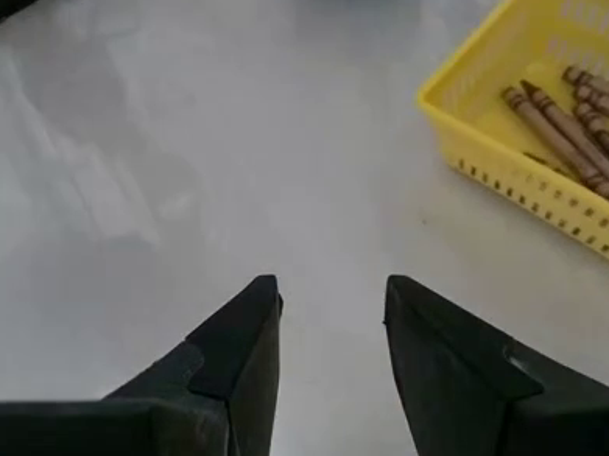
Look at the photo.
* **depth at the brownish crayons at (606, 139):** 26.2 centimeters.
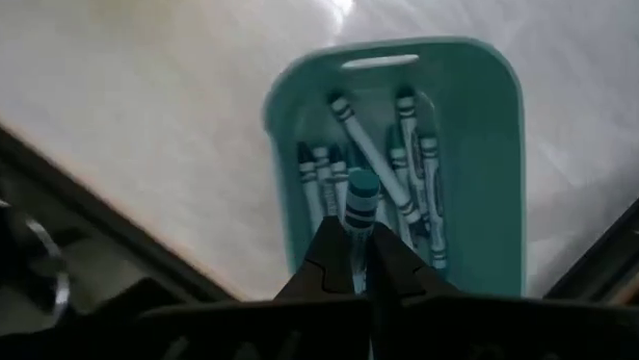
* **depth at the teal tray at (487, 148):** 15.3 centimeters.
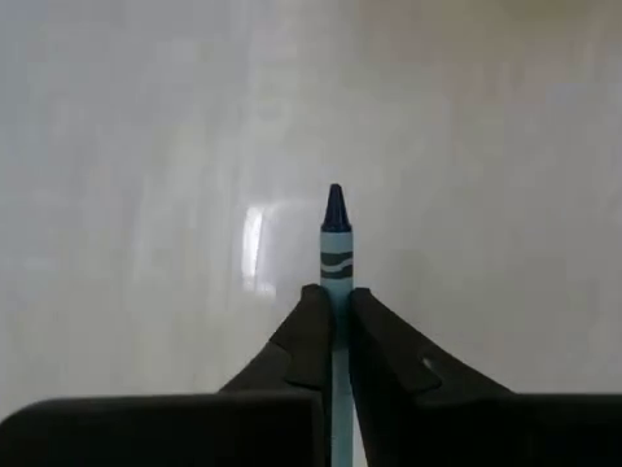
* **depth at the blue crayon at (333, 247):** 9.4 centimeters.
